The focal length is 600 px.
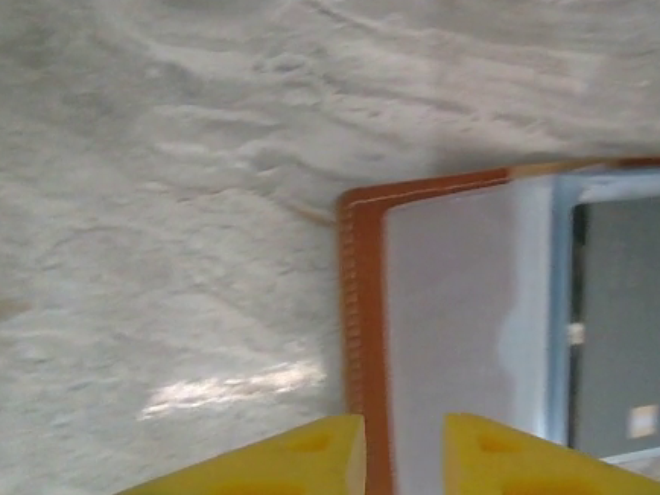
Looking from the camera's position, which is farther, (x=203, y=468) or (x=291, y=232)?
(x=291, y=232)

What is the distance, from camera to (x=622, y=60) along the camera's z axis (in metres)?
0.171

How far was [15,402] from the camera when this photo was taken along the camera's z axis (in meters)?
0.181

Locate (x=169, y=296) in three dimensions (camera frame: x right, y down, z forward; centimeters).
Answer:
(-4.5, 1.4, 17.8)

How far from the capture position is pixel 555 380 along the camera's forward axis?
181 millimetres

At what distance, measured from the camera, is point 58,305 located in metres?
0.175

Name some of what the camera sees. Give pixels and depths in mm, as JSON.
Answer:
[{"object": "grey card", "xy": [647, 320], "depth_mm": 179}]

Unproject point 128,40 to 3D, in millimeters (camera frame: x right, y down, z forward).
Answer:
(-52, -54, 159)

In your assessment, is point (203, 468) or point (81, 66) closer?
point (203, 468)

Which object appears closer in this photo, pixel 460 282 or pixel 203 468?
pixel 203 468

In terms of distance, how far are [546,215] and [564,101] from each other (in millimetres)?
36

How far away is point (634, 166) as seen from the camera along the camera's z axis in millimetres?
176

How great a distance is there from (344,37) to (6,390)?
138 mm

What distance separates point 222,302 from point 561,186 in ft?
0.344

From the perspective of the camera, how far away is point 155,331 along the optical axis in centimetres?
18.0

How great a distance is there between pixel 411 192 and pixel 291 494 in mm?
110

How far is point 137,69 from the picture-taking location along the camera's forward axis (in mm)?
161

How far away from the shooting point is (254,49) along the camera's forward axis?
16.2cm
